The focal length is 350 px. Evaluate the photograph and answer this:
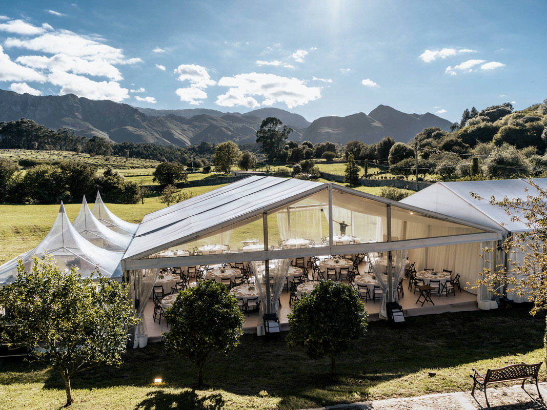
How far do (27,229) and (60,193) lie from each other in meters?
21.9

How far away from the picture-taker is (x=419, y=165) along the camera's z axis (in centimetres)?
5206

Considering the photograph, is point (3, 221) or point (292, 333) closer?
point (292, 333)

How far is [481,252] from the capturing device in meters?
11.0

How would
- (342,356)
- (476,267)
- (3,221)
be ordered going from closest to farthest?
(342,356) → (476,267) → (3,221)

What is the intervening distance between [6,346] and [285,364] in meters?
6.87

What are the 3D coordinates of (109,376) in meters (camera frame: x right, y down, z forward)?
(-3.57, 3.73, 7.44)

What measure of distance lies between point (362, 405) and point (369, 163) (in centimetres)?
6393

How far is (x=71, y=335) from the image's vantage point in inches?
205

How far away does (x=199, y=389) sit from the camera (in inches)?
254

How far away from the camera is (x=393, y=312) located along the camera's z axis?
9.76m

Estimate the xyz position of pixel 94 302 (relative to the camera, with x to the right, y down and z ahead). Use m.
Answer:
(-2.93, 1.60, 5.59)

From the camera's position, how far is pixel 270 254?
9.24 metres

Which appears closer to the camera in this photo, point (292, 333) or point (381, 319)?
point (292, 333)

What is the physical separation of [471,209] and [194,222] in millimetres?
8893

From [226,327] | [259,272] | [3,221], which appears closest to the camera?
[226,327]

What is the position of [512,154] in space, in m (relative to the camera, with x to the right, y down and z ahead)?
(29.68, -6.27, 43.74)

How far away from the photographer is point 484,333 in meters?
9.11

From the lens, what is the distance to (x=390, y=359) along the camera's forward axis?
25.8ft

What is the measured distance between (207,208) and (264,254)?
406 centimetres

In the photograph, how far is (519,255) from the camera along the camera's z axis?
34.9 ft

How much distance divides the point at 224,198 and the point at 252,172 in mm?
44554

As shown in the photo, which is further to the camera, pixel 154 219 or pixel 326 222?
pixel 154 219
